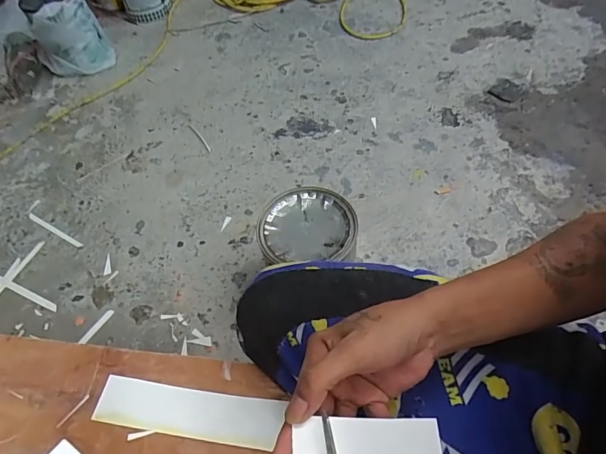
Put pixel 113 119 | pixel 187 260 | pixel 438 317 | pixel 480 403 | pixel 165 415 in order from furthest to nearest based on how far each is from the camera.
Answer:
pixel 113 119 → pixel 187 260 → pixel 165 415 → pixel 480 403 → pixel 438 317

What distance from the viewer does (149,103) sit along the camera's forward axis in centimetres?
119.1

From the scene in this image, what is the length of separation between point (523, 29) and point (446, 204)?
2.388 feet

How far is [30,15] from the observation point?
114.6 cm

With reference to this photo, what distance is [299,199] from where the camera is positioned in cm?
69.9

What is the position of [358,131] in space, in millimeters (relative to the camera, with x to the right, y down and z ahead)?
(143, -248, 1064)

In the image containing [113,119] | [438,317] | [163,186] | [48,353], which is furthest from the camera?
[113,119]

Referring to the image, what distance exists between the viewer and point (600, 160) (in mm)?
954

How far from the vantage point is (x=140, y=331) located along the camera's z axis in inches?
31.64

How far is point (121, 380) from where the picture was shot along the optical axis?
1.687 feet

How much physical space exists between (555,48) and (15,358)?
4.712 feet

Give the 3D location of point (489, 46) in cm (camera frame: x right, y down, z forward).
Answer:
(54.1, -52.3, 118.9)

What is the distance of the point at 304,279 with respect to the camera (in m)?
0.473

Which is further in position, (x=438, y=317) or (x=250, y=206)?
(x=250, y=206)

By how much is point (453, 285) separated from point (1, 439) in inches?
21.46

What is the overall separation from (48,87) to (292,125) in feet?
2.588

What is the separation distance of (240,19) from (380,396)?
139.5cm

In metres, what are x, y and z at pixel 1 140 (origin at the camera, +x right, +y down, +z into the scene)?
(-0.839, -0.241, 1.141)

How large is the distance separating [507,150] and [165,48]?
1086mm

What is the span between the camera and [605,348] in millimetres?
409

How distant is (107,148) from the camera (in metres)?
1.097

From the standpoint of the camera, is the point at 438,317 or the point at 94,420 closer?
the point at 438,317

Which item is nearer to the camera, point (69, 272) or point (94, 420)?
point (94, 420)
